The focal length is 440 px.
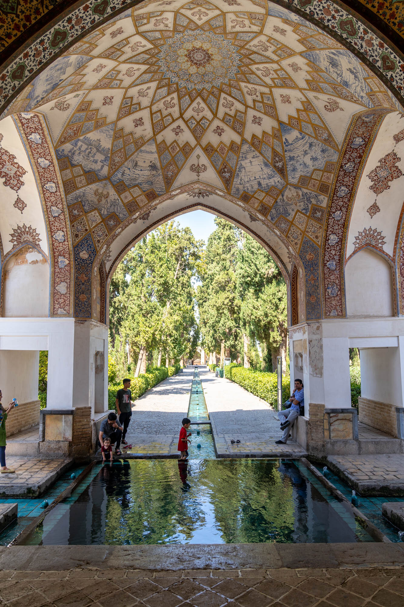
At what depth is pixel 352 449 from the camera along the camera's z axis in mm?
6926

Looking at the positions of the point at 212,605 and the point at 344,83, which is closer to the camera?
the point at 212,605

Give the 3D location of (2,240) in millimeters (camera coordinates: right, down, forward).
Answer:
(-3263, -1034, 7254)

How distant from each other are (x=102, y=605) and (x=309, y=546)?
5.26ft

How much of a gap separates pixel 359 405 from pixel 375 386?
0.99 metres

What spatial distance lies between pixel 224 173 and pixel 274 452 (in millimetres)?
4727

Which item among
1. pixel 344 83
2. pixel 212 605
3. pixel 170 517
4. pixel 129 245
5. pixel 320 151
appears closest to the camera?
pixel 212 605

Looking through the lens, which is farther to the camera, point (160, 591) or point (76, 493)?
point (76, 493)

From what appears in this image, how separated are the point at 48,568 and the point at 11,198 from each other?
18.2ft

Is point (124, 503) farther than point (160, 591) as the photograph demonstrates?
Yes

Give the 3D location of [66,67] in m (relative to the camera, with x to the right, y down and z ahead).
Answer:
(-1.51, -2.63, 4.95)

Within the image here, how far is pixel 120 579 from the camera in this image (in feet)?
9.46

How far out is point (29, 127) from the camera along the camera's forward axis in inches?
238

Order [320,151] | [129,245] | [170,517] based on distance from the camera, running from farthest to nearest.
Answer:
[129,245] → [320,151] → [170,517]

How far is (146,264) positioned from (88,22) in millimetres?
14447

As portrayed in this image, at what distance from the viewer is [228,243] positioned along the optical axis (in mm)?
23203

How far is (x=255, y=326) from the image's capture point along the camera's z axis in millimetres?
15672

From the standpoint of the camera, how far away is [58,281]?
286 inches

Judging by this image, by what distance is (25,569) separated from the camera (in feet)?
9.97

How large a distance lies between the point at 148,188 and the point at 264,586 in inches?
249

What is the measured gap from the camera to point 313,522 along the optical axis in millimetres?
4215

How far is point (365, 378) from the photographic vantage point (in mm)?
8656

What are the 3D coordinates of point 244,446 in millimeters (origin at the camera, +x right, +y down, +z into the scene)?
(692, 2351, 7277)
